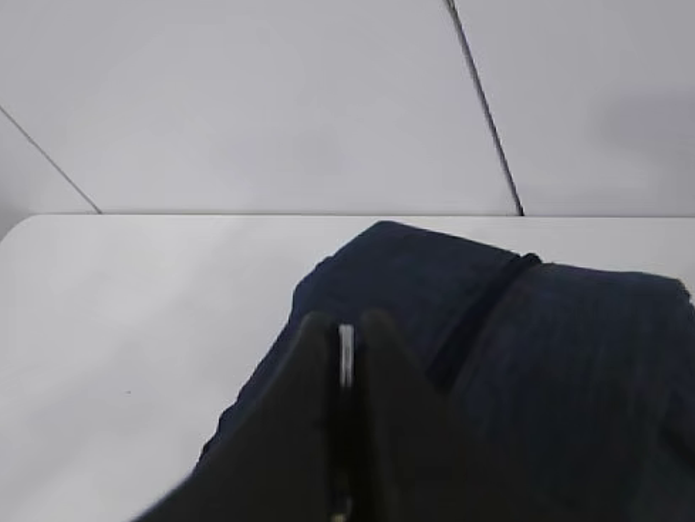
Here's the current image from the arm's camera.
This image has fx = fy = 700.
Q1. Distance of the surface at (262, 352) from the lens?
A1. Estimated at 47.8 centimetres.

Q2. I need to know which of the white table at (93, 326) and the surface at (428, 480) is farther from the camera.
A2. I think the white table at (93, 326).

Q3. Compute the depth of the surface at (93, 401) in camera coordinates.
A3. Its depth is about 51.5 centimetres.

Q4. Is the camera more than 73 centimetres away from the surface at (439, 68)? (yes/no)
A4. No.

Q5. distance camera the surface at (594, 160)
A5. About 39.8 centimetres from the camera.

Q6. Range to the surface at (392, 56)?
A6. It's roughly 38.3 centimetres from the lens.

Q7. What distance is the surface at (599, 228) from the camera at?
A7. Roughly 42.8 centimetres from the viewpoint.

Q8. The surface at (93, 401) from the white table at (93, 326), distance?
A8. Roughly 7.4 centimetres.

